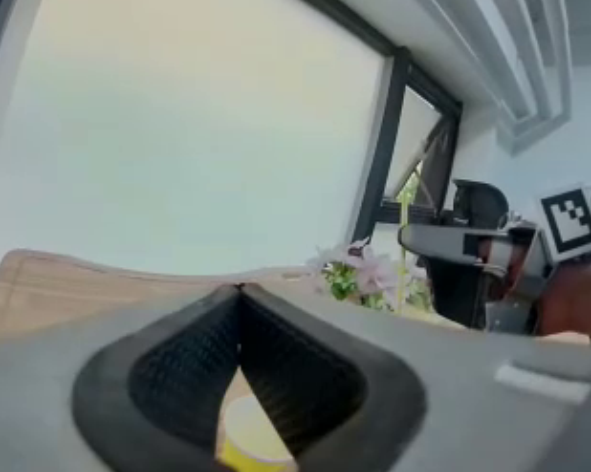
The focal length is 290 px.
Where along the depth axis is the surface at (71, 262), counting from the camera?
Around 0.48 meters

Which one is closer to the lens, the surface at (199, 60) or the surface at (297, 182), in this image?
The surface at (199, 60)

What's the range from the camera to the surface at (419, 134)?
Around 1.99 meters

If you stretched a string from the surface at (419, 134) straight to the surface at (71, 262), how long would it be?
Around 2.17 meters

